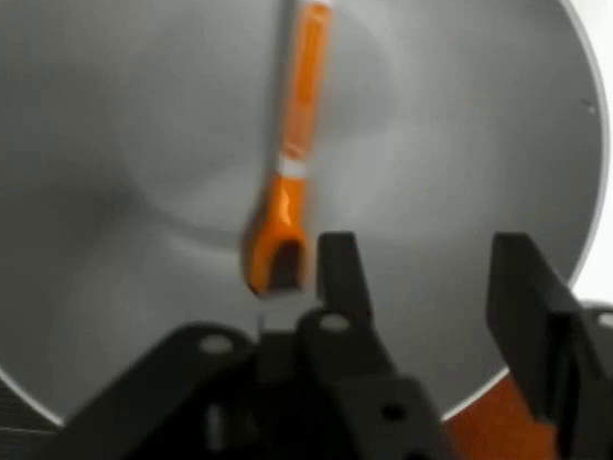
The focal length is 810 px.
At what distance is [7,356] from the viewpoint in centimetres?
20.0

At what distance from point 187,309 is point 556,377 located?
146 millimetres

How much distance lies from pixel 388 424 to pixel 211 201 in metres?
0.180

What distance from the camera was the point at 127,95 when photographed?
240 mm

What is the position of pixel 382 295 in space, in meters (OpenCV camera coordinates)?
(0.024, 0.021, 0.265)

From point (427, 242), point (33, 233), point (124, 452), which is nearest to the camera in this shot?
point (124, 452)

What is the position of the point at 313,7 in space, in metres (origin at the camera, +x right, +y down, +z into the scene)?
(0.002, -0.066, 0.238)

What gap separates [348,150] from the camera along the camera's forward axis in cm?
26.5

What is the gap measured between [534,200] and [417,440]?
14.9cm

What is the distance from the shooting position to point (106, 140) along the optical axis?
0.241 meters

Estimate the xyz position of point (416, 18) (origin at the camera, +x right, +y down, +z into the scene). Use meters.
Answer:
(0.034, -0.066, 0.251)

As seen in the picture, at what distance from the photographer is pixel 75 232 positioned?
234mm

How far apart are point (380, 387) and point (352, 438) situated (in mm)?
12

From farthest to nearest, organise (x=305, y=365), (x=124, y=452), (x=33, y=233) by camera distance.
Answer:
(x=33, y=233)
(x=305, y=365)
(x=124, y=452)

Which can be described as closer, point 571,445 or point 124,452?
point 124,452

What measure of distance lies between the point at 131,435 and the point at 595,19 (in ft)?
0.778

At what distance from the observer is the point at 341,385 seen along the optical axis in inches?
4.11

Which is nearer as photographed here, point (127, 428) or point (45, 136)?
point (127, 428)

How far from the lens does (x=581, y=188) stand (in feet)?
0.694

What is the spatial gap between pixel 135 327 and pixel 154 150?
0.055 m

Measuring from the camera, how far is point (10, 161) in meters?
0.205

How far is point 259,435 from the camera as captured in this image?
121 mm

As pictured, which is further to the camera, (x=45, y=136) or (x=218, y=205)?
(x=218, y=205)
